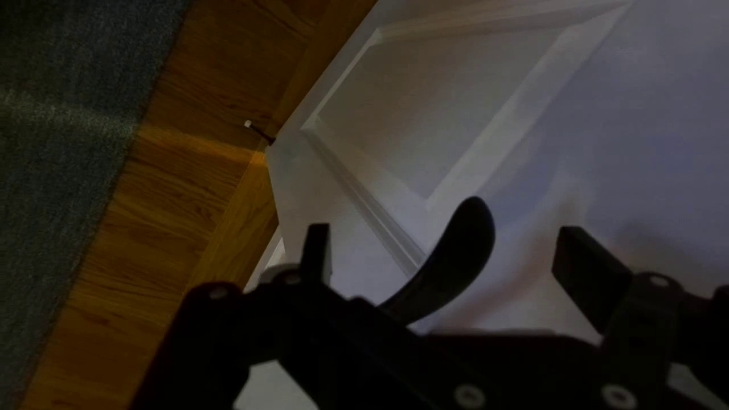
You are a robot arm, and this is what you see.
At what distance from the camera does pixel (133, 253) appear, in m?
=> about 1.052 m
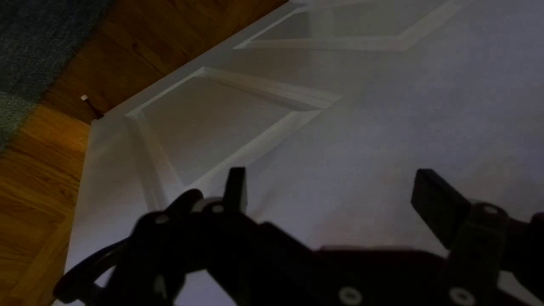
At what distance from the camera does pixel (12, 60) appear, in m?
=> about 0.866 m
